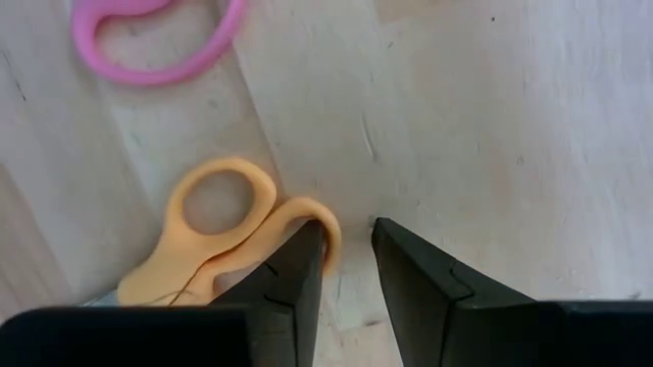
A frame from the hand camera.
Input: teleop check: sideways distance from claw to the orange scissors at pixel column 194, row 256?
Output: 50 mm left.
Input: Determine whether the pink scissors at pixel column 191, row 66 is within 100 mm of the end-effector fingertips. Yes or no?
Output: Yes.
